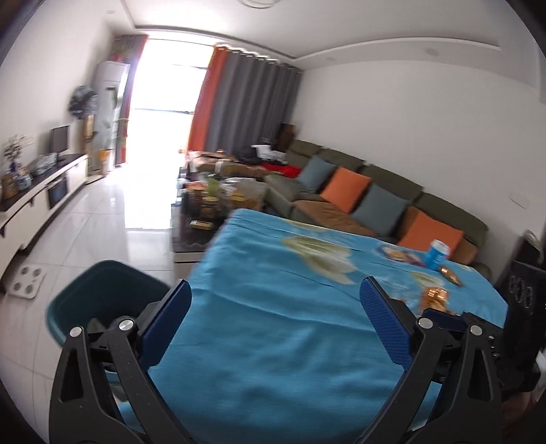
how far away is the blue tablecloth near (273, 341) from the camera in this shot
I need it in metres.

0.204 metres

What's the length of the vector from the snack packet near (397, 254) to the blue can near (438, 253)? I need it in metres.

0.135 metres

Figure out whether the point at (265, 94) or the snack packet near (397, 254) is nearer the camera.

the snack packet near (397, 254)

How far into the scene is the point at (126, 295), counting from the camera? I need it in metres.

0.298 metres

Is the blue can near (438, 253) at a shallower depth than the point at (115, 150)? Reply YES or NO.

YES

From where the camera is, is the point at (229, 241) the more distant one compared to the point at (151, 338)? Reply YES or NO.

YES

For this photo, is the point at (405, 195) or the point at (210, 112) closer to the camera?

the point at (405, 195)

